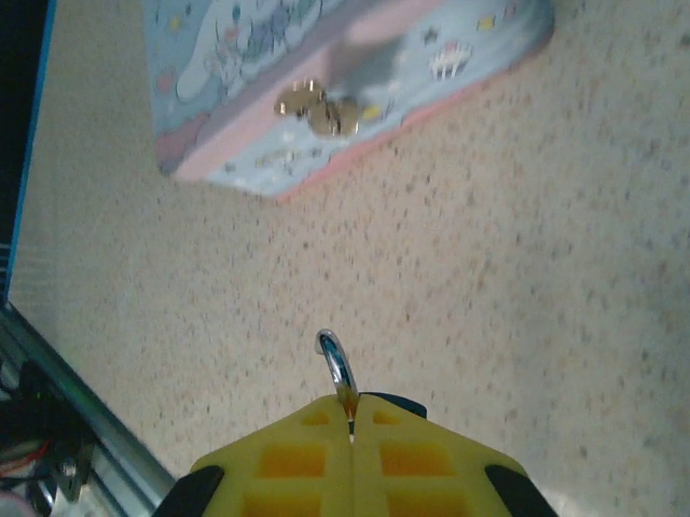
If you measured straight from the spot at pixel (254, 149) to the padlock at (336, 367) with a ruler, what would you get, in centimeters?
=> approx. 12.9 centimeters
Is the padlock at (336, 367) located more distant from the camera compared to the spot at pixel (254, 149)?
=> no
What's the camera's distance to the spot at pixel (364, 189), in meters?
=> approx. 0.218 meters
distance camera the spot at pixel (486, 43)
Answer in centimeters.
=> approx. 15.6 centimeters
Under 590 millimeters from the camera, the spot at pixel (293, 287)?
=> yes
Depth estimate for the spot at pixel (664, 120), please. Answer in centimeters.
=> approx. 14.1 centimeters
